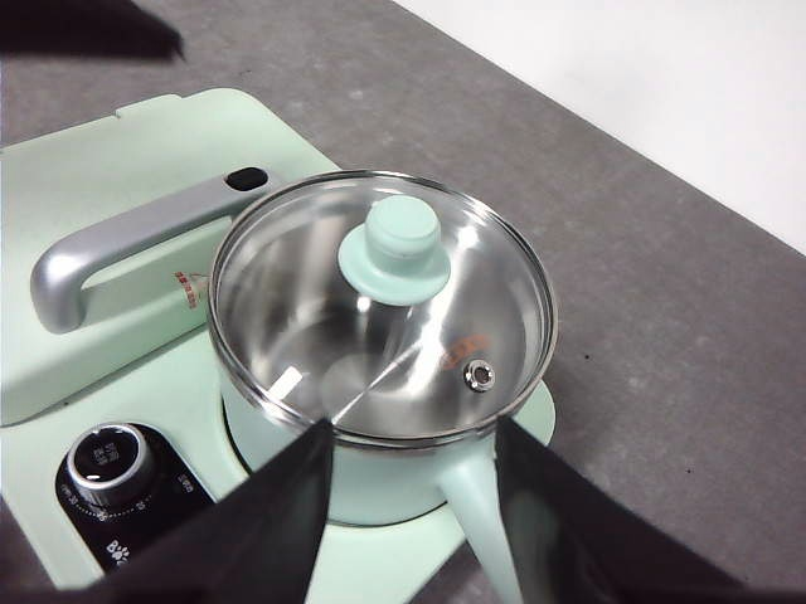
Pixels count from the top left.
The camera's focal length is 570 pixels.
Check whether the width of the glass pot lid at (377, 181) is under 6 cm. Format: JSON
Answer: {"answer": false}
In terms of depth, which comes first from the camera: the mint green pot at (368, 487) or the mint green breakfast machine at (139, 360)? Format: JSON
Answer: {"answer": "mint green pot"}
